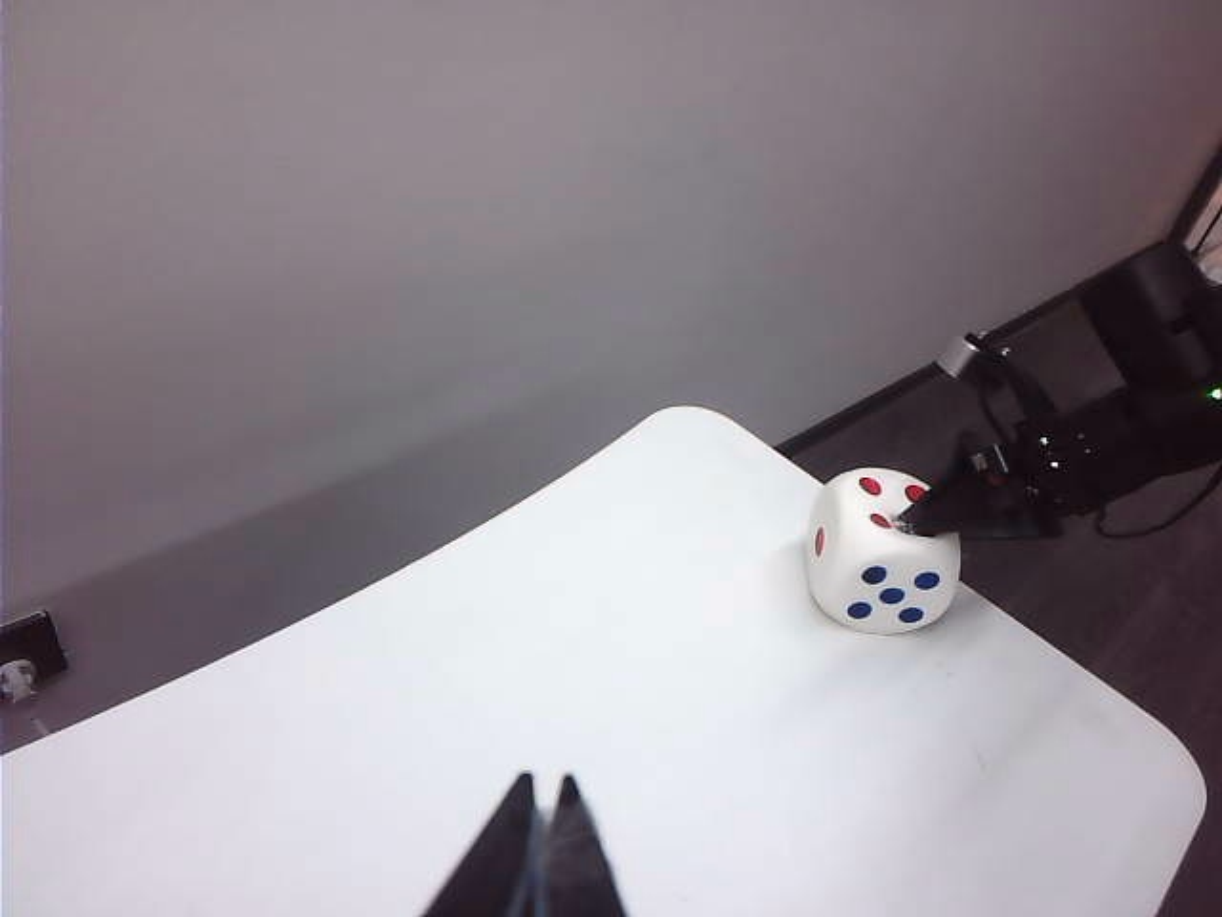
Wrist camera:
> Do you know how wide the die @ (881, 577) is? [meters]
0.10 m.
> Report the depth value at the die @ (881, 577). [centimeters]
55 cm.
